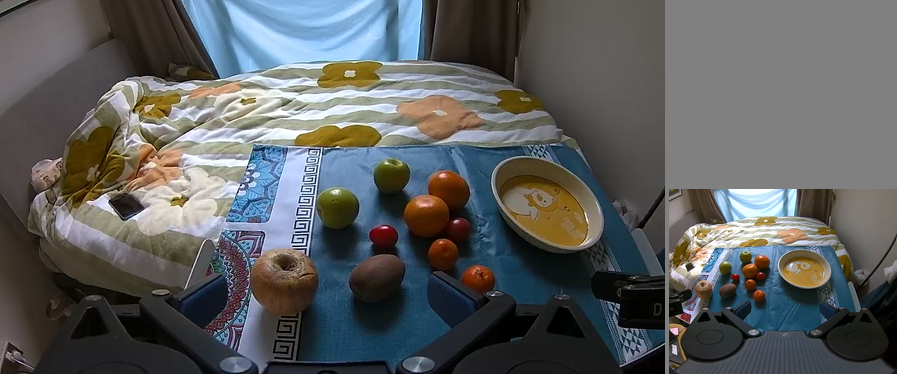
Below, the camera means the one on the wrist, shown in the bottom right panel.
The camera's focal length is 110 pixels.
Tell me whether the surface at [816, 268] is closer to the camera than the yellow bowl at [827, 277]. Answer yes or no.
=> No.
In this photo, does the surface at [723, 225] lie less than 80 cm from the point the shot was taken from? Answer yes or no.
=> No.
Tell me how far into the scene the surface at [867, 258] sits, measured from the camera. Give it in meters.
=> 0.714 m.
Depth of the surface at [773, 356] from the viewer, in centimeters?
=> 3.9 cm.
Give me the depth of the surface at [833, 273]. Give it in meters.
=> 0.399 m.
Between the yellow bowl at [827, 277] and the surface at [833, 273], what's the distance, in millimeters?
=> 64 mm.
